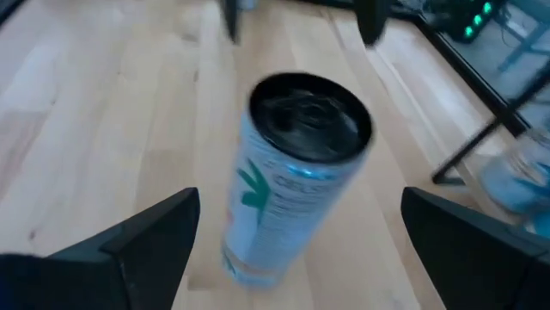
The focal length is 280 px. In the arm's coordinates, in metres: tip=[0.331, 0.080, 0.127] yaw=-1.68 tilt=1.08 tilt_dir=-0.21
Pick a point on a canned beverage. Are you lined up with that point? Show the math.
Canned beverage: pixel (306, 124)
Spot straight below the gripper: (262, 280)
Gap right in the picture ≈ 0.001 m
Gap up in the picture ≈ 0.031 m
Picture right, in the arm's axes = (cos(yaw), sin(yaw)) = (cos(-1.68), sin(-1.68)) = (-0.109, -0.994)
Picture up, in the arm's axes = (-sin(yaw), cos(yaw)) = (0.994, -0.109)
Move = gap right * picture right + gap up * picture up = 0.001 * (-0.109, -0.994) + 0.031 * (0.994, -0.109) = (0.031, -0.004) m
Target = tip + move = (0.331, 0.080) + (0.031, -0.004) = (0.362, 0.076) m
Distance to move = sqrt(0.031^2 + (-0.004)^2) = 0.031 m
Lined up (within 0.02 m)? 0.031 >= 0.02, so no
